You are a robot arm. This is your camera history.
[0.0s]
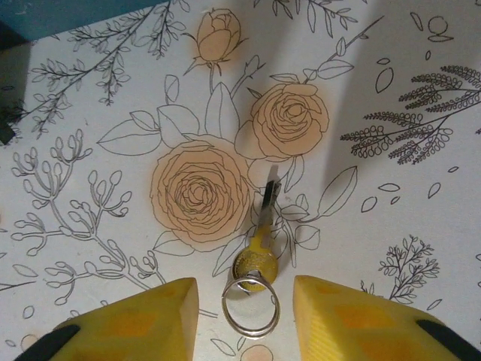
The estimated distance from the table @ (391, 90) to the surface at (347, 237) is 52 millimeters.
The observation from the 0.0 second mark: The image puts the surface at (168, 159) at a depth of 110 millimeters.
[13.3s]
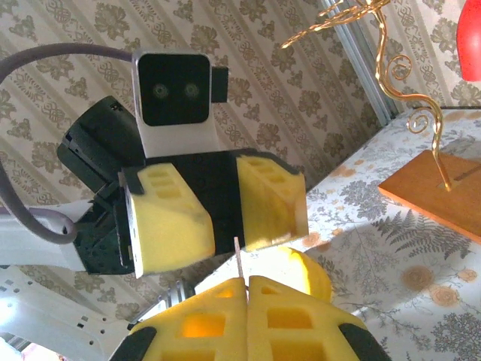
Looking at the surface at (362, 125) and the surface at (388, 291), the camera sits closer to the surface at (388, 291).
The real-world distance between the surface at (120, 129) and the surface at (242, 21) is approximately 553 millimeters.
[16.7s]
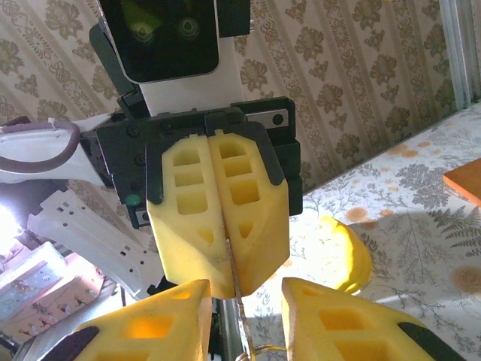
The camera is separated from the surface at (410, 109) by 744 millimeters.
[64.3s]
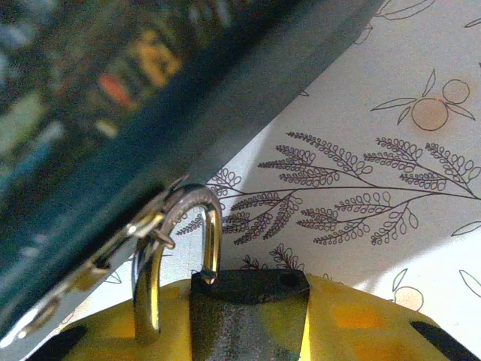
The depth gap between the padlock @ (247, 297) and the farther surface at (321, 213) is 21 millimeters.
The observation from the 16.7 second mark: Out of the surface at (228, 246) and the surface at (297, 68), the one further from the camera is the surface at (297, 68).
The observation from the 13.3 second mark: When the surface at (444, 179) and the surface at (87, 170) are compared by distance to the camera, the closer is the surface at (87, 170).
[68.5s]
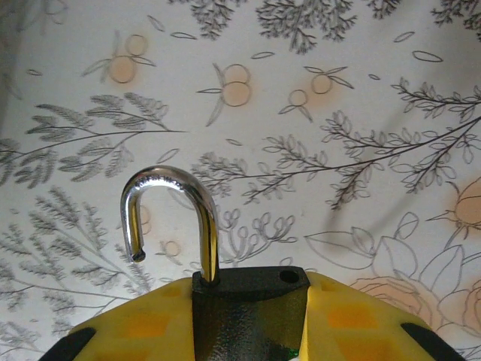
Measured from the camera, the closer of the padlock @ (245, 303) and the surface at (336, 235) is the padlock @ (245, 303).
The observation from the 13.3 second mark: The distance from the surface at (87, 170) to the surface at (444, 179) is 499 millimeters.
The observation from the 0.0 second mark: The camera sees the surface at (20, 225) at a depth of 120 millimeters.
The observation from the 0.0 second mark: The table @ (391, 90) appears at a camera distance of 98 millimeters.
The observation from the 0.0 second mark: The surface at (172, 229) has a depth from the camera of 111 millimeters.
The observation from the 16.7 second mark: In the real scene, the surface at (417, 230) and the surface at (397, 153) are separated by 250 millimeters, point to point.
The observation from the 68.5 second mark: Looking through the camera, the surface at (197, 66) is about 109 millimeters away.
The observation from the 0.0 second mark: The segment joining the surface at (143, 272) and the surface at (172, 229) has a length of 21 millimeters.
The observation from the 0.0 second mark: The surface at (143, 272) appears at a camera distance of 113 millimeters.
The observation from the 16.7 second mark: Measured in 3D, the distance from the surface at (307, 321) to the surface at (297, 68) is 674 millimeters.
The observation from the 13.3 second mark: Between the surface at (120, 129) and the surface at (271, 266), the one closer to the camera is the surface at (120, 129).
